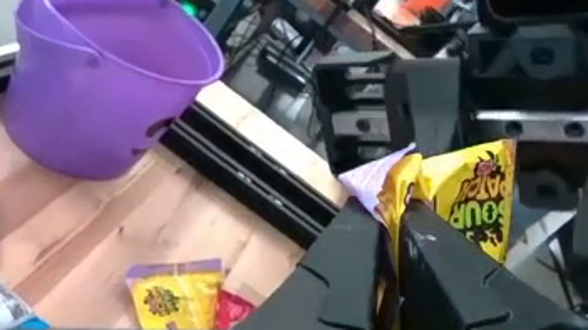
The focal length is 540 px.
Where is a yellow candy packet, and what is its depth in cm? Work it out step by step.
Location: (173, 287)
Endpoints: (131, 295), (216, 295)
Apparent span = 216 - 131 = 85 px
True span ≈ 6.0 cm
Depth = focal length × true span / apparent span = 540 × 6.0 / 85 = 38.1 cm
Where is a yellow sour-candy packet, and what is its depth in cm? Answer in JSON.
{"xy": [468, 176], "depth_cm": 12.1}
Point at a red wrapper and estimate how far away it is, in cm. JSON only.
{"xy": [233, 305], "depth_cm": 39.5}
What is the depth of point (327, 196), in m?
0.598
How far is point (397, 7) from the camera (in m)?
1.791
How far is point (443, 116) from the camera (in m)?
0.179
